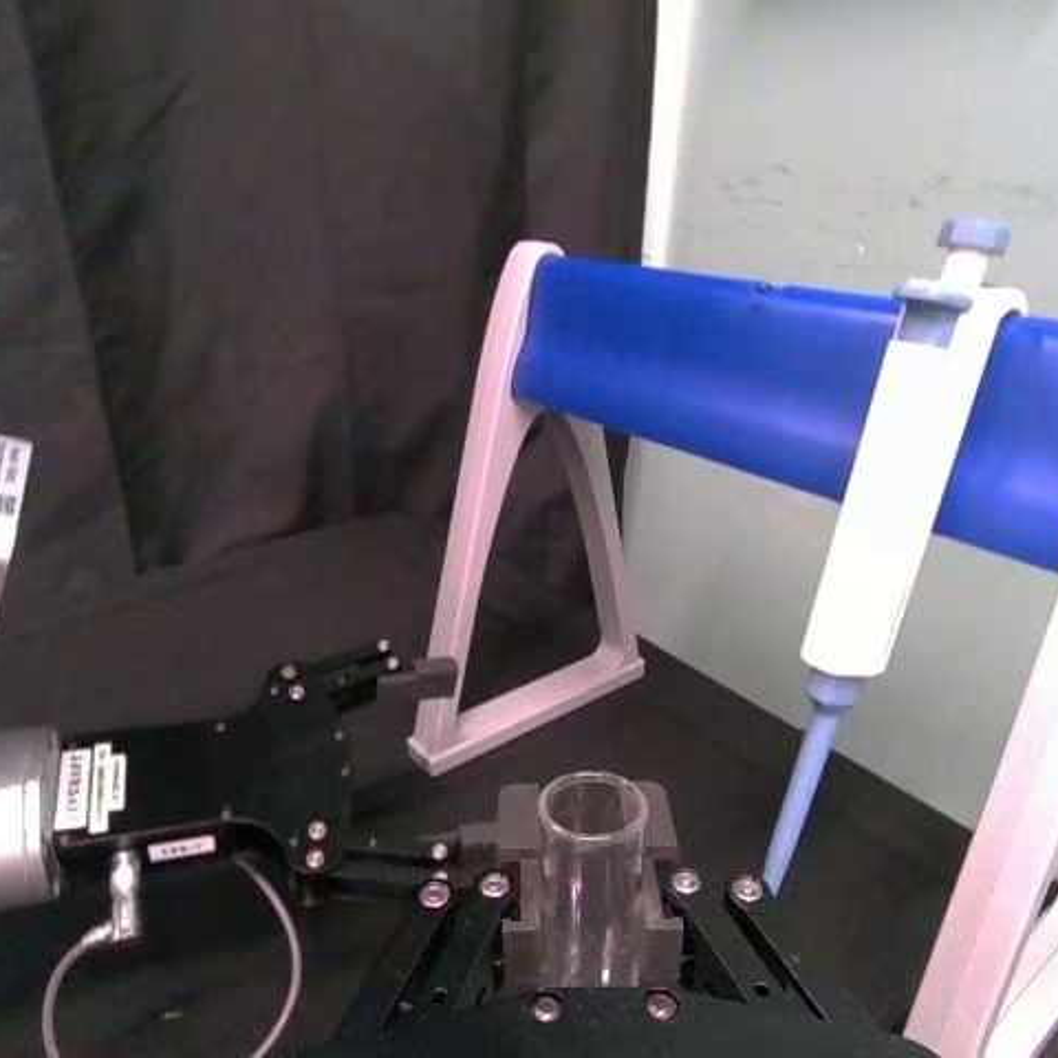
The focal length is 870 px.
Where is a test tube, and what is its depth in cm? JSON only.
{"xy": [594, 814], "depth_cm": 14.4}
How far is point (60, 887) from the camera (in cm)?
28.8
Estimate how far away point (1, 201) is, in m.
0.563
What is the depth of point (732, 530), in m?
0.945
